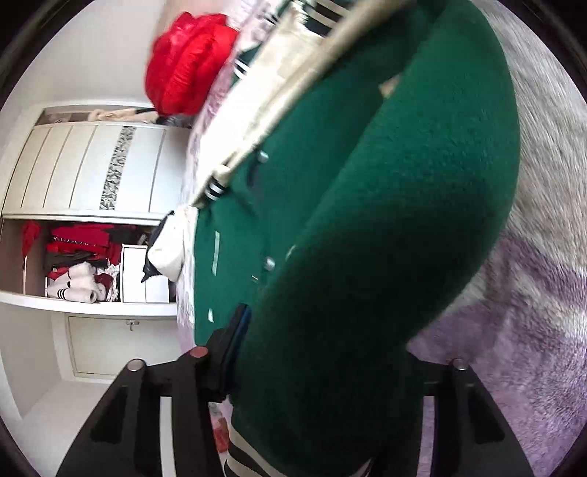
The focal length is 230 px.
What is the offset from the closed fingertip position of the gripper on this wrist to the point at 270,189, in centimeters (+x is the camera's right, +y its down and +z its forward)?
(-2.3, -9.3, 9.4)

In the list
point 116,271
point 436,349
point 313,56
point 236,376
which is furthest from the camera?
point 116,271

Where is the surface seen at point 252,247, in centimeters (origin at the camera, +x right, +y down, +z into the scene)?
(-4.7, 0.2, 25.6)

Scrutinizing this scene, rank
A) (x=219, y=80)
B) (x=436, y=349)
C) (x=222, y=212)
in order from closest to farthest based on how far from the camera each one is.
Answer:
(x=436, y=349), (x=222, y=212), (x=219, y=80)

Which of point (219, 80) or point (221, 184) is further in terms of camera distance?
point (219, 80)

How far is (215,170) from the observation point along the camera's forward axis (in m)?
0.344

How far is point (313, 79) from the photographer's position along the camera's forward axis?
17.2cm

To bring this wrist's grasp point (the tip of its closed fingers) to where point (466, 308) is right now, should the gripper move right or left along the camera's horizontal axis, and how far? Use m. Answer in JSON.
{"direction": "right", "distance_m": 0.102}

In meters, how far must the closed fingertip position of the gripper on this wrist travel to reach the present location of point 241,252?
0.162

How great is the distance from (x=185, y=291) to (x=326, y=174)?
28.82 inches

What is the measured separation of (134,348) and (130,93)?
251.8 centimetres

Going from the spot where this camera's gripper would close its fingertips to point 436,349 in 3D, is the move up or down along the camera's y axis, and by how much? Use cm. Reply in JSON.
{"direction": "down", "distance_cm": 3.1}

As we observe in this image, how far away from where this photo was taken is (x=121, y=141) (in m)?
1.279

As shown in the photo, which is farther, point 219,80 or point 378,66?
point 219,80

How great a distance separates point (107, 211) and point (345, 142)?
170.5cm

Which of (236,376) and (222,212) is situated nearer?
(236,376)

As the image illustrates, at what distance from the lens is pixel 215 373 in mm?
67

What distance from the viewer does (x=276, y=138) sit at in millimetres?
222

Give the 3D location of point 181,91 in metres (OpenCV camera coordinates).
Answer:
(-0.540, -0.742, 0.793)

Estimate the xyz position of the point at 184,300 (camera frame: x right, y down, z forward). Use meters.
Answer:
(-0.407, 0.203, 0.757)

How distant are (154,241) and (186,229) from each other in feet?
0.566

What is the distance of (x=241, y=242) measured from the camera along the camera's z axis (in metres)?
0.282

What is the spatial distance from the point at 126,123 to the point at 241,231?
6.473 ft

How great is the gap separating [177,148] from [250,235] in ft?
6.011

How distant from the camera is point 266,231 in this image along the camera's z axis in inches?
8.95

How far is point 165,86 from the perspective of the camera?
0.755 metres

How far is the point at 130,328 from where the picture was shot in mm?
1819
